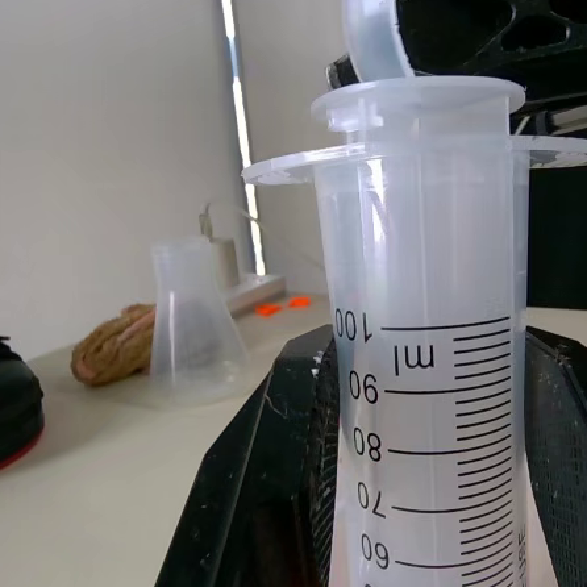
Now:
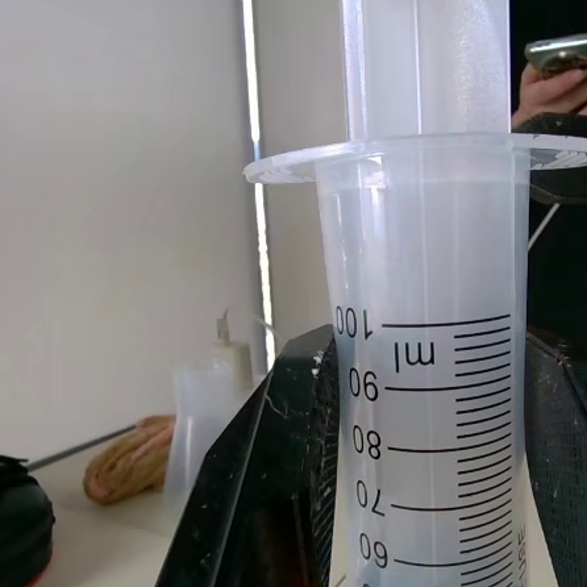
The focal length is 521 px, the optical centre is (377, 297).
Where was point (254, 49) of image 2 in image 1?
out of view
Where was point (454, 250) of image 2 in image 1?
moved
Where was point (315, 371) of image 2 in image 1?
on the gripper
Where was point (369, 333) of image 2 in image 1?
moved
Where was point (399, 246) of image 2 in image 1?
moved
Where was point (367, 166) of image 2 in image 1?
moved
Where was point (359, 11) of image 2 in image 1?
moved
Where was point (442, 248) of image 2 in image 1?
moved
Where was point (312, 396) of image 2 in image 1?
on the gripper
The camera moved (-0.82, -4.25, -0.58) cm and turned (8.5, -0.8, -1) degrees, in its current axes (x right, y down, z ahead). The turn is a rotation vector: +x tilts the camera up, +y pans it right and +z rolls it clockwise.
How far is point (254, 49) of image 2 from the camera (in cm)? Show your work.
Match in image 1: out of view, so can't triangulate
Depth by eye ≈ 103.4 cm
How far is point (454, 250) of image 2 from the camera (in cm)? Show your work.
Match in image 1: it moved, so can't triangulate
Depth by eye ≈ 8.2 cm
